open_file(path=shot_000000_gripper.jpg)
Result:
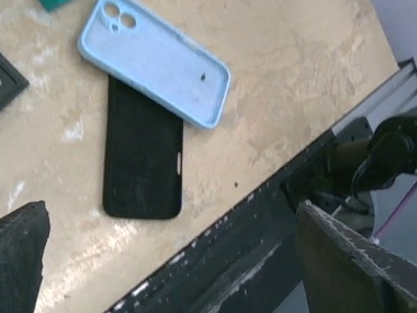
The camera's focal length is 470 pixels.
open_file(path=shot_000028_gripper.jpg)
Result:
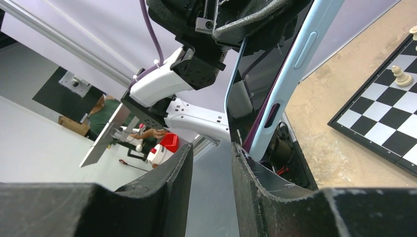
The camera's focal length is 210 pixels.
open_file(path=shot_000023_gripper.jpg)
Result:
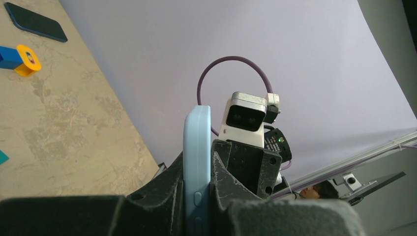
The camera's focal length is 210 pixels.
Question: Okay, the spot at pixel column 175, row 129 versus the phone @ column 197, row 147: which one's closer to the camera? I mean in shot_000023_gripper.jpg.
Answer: the phone @ column 197, row 147

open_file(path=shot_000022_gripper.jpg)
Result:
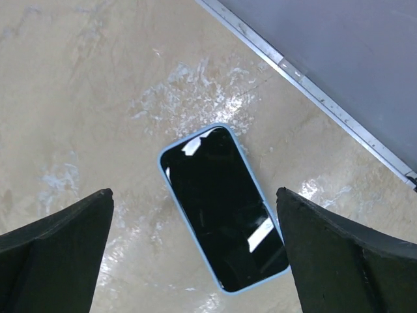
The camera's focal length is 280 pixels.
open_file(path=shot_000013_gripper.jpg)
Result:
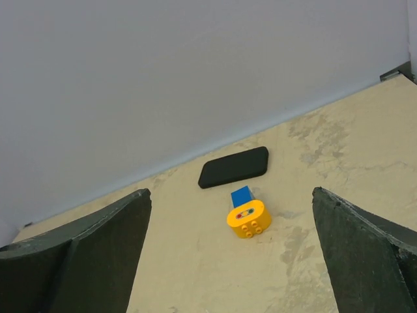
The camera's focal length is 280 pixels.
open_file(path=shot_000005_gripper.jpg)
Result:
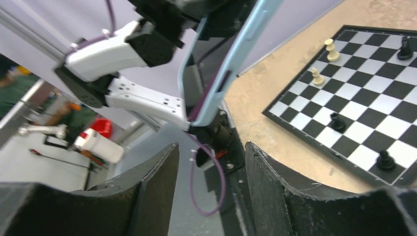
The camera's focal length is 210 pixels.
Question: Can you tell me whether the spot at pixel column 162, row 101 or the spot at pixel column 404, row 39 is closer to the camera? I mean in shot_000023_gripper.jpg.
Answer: the spot at pixel column 162, row 101

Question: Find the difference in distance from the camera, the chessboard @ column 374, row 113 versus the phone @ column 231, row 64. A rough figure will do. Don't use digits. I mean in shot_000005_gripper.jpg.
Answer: twenty-six centimetres

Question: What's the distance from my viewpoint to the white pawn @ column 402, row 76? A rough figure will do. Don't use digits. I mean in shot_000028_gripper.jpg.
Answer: thirty-eight centimetres

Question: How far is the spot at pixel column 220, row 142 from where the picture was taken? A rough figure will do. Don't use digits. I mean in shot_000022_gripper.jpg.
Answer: twenty-five centimetres

